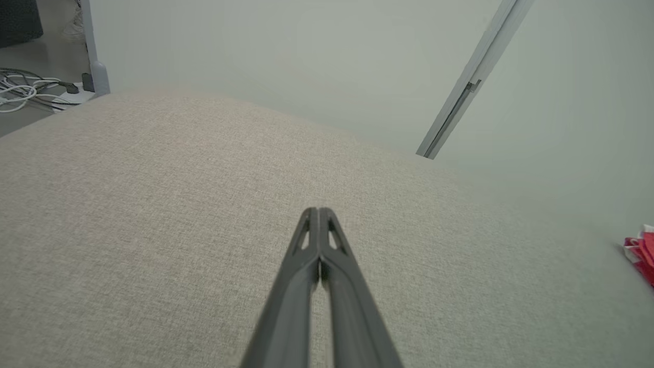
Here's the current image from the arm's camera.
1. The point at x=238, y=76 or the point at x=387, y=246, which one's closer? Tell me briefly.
The point at x=387, y=246 is the nearer one.
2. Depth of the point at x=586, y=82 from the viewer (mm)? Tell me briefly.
The point at x=586, y=82 sits about 657 millimeters away.
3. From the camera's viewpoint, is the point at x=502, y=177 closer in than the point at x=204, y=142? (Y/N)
N
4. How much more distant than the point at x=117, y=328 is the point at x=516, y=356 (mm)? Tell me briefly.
The gap is 55 millimeters.
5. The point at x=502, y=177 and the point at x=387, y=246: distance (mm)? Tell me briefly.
Around 781 millimeters, point to point.
